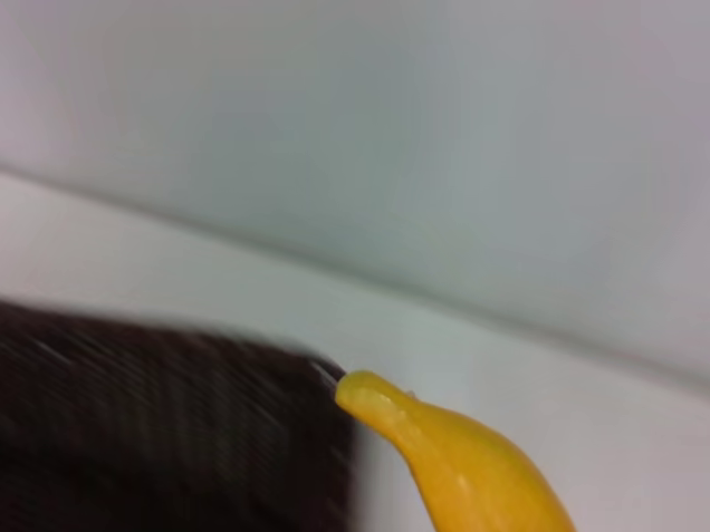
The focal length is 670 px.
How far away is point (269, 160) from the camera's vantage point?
1.565 feet

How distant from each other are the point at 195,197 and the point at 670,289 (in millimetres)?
352

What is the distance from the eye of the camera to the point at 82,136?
51.9 centimetres

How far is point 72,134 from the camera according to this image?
520 mm

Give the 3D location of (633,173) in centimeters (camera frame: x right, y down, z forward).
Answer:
(15.8, -5.3, 38.6)

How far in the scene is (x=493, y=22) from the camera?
1.133 feet

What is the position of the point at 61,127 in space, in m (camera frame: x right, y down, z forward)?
(-0.221, -0.105, 0.518)

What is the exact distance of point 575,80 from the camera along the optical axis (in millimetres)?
355

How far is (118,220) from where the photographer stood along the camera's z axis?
57.2cm

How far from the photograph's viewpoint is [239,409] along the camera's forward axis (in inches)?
15.09

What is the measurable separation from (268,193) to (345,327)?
0.378 feet

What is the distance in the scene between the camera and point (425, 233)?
1.580ft

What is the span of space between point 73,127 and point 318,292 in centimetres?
22.2

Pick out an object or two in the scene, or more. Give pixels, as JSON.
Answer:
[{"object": "banana", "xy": [466, 466]}]

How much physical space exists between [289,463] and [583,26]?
285 mm
